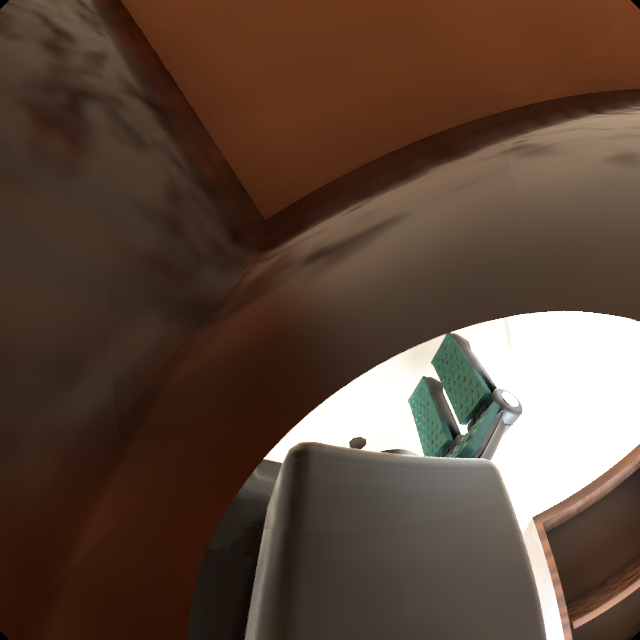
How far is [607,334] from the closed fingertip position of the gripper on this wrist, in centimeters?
26.9

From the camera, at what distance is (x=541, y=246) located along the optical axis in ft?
0.061

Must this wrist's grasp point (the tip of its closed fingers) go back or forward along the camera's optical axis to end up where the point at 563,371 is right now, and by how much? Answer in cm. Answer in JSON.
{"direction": "forward", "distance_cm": 3.5}

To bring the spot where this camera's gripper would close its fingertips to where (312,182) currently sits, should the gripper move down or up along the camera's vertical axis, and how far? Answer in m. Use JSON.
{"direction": "up", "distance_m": 0.081}

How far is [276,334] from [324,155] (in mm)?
114

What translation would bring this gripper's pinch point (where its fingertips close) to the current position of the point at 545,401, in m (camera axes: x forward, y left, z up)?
(0.053, -0.215, -0.066)

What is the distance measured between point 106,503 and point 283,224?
0.431 ft

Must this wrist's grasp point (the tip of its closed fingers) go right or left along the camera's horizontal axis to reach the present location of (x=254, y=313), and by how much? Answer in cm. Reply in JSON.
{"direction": "left", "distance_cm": 1.7}

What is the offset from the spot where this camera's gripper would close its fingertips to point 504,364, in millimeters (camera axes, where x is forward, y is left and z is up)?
(33, -135, -21)

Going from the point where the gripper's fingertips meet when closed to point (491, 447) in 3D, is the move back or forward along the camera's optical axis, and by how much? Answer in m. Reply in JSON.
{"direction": "back", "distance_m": 0.068}

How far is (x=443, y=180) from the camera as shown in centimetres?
6.6

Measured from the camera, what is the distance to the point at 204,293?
0.080 m

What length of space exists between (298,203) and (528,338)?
0.528 ft

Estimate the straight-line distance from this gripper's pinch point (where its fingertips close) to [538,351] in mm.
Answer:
145

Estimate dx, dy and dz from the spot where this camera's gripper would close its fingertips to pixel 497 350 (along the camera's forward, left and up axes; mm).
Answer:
(27, -122, -9)

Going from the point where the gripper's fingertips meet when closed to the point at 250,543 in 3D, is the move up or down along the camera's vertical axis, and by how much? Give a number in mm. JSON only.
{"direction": "down", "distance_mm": 21}

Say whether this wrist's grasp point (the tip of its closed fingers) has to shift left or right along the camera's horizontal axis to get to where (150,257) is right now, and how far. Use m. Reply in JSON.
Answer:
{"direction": "left", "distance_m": 0.055}

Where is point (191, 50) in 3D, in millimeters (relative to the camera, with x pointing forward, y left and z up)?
(81, 70, 148)

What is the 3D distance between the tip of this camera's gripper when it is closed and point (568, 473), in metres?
0.556

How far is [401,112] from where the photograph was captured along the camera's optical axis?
0.328 feet
